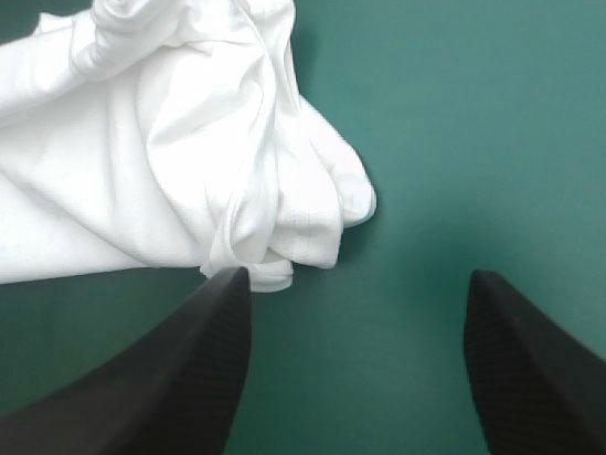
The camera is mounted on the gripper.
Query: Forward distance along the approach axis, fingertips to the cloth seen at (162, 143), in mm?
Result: 143 millimetres
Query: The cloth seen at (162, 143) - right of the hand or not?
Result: nope
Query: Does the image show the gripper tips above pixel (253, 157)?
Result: nope
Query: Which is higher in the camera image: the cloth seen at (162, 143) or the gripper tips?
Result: the cloth seen at (162, 143)
